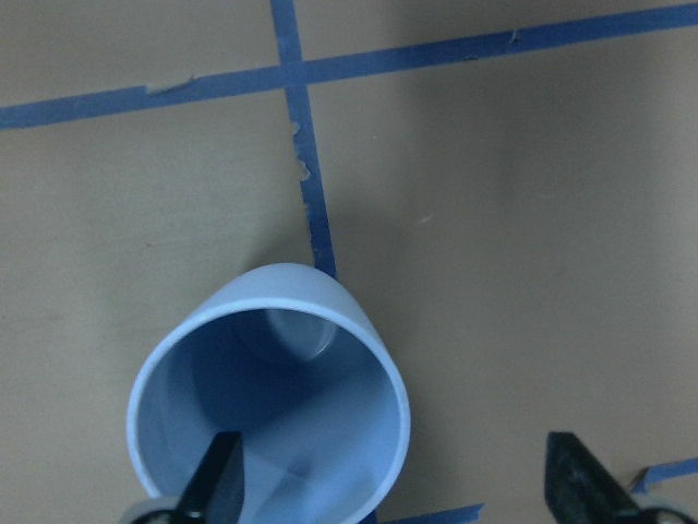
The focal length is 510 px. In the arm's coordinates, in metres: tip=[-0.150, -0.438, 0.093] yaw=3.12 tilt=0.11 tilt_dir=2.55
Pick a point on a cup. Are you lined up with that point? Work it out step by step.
Cup: at (286, 366)
Where the gripper would land: (391, 445)
Error right in the picture ≈ -0.037 m
Error up in the picture ≈ -0.007 m (measured in the arm's xy plane; from this camera angle, the point appears above the landing spot)
Picture right, in the arm's axes = (cos(yaw), sin(yaw)) = (cos(3.12), sin(3.12)) = (-1.000, 0.022)
Picture up, in the arm's axes = (-sin(yaw), cos(yaw)) = (-0.022, -1.000)
Move = error right · picture right + error up · picture up = -0.037 · (-1.000, 0.022) + (-0.007) · (-0.022, -1.000) = (0.037, 0.006) m
Target = tip + move = (-0.150, -0.438) + (0.037, 0.006) = (-0.113, -0.432) m
Distance to move = √(0.037² + 0.006²) = 0.037 m
Lined up (within 0.02 m)? 0.037 ≥ 0.02, so no
